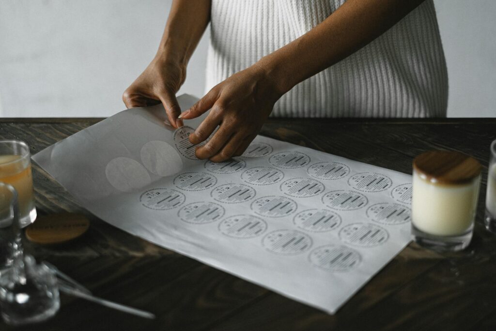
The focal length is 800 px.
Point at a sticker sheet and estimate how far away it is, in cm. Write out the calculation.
Position in the image: (241, 202)
Edges: (36, 154), (405, 244)
Apparent size = sqrt((405 - 36)**2 + (244 - 154)**2) = 380 px
Actual size ~ 48.3 cm
Depth = focal length * actual size / apparent size = 800 * 48.3 / 380 = 101.7 cm
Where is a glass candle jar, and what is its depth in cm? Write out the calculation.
Position in the image: (444, 199)
Edges: (440, 250), (448, 151)
Apparent size = sqrt((448 - 440)**2 + (250 - 151)**2) = 99 px
Actual size ~ 11.0 cm
Depth = focal length * actual size / apparent size = 800 * 11.0 / 99 = 88.9 cm
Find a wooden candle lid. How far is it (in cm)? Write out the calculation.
Position in the image: (447, 167)
Edges: (413, 164), (480, 170)
Apparent size = sqrt((480 - 413)**2 + (170 - 164)**2) = 67 px
Actual size ~ 7.5 cm
Depth = focal length * actual size / apparent size = 800 * 7.5 / 67 = 89.6 cm
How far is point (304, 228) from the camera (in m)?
0.956
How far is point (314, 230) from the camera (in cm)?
95.0
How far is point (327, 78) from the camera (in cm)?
132.6
